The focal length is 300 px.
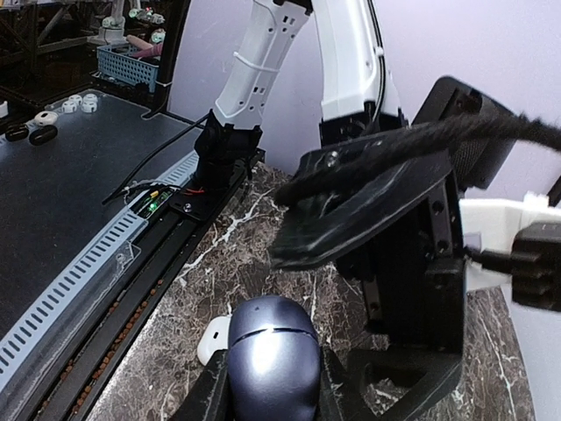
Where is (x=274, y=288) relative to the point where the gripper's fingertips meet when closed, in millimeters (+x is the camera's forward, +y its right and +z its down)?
(319, 3, 56)

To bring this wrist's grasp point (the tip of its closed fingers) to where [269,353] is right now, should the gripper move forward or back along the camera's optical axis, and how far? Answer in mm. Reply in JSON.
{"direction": "back", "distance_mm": 23}

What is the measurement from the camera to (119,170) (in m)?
0.483

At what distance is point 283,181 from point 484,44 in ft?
1.752

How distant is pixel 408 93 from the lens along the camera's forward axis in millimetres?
554

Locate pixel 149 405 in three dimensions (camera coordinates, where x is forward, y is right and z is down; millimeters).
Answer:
(239, -122, 193)

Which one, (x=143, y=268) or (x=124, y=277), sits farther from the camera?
(x=143, y=268)

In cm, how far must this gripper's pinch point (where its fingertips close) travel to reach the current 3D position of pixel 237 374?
2.7

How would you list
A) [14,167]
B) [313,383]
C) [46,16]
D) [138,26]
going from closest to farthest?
[313,383], [14,167], [138,26], [46,16]

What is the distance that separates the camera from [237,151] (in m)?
0.456

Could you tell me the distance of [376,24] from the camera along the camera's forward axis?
0.722 ft

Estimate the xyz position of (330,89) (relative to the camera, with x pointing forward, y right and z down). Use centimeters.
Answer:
(24.1, 5.0, -10.5)

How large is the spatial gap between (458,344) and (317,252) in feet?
0.378

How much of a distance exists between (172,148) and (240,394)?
584 millimetres

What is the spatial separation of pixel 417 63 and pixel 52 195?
0.712 m

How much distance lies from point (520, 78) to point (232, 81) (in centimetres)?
60.8

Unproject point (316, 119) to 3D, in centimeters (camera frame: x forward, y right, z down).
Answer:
(64.0, 9.9, -20.2)

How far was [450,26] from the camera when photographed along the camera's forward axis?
17.81 inches

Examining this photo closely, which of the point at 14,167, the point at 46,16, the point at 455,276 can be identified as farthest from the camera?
the point at 46,16

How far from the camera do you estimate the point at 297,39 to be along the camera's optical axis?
55.6 centimetres

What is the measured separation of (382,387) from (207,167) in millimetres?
423

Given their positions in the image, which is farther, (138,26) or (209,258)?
(138,26)

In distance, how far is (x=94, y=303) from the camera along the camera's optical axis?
0.962 ft

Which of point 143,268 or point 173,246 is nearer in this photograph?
point 143,268

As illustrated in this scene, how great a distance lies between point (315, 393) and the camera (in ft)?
0.229

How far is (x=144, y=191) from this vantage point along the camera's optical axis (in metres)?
0.470

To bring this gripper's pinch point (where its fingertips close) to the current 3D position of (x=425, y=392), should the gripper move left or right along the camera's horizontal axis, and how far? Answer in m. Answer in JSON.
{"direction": "right", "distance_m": 0.071}
